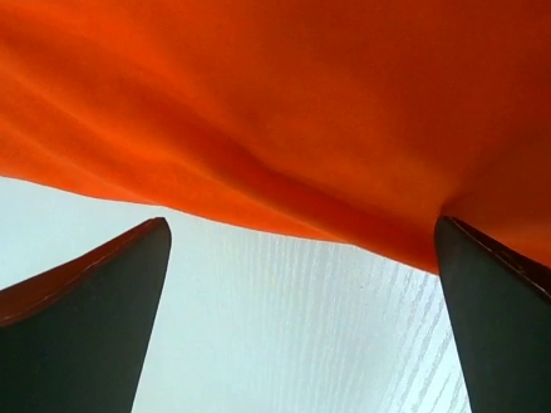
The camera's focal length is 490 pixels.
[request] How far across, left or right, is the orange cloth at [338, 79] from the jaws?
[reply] 1.2 cm right.
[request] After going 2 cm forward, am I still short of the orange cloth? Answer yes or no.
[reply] Yes.
